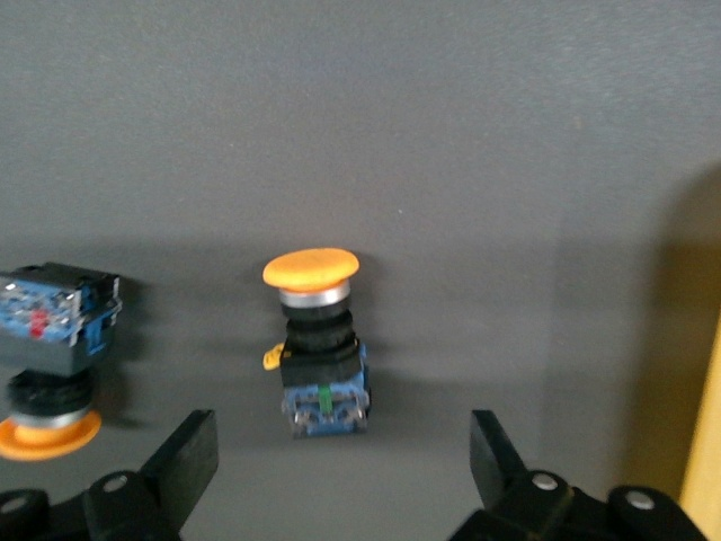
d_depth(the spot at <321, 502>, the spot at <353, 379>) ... 1.6 in
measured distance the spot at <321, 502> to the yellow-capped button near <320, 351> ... 3.9 in
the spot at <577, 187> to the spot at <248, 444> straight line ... 7.8 in
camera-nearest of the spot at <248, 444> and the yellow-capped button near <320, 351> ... the yellow-capped button near <320, 351>
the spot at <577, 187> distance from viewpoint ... 7.4 in
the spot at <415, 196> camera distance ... 7.5 in
